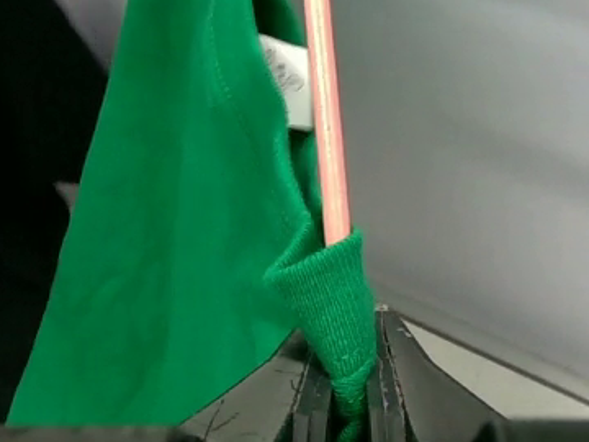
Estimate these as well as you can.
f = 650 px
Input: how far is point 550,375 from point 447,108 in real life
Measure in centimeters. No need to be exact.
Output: 28 centimeters
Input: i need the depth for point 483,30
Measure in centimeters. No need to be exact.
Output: 41 centimeters.
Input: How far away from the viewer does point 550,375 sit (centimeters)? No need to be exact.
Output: The depth is 57 centimeters.
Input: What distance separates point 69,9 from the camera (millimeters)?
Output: Depth: 610 millimeters.
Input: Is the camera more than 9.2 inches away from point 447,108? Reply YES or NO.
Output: YES
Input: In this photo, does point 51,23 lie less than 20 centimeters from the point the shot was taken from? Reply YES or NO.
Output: NO
